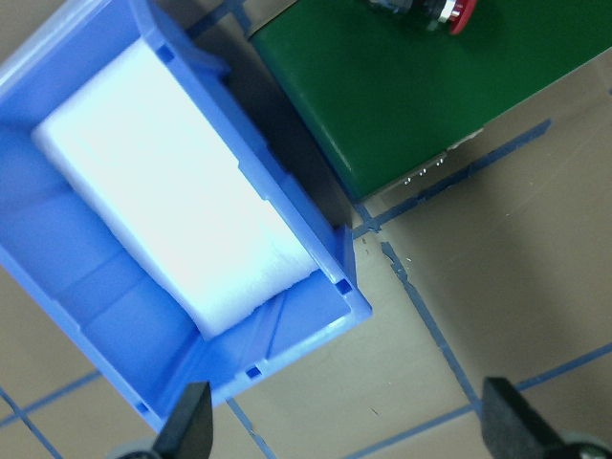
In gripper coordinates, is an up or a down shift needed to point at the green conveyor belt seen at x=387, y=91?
Up
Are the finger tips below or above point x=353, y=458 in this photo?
Above
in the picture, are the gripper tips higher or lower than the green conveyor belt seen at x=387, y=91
Lower
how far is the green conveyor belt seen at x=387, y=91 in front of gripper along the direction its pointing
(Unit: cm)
18.6 cm
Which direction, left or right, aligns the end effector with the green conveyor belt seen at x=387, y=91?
Right
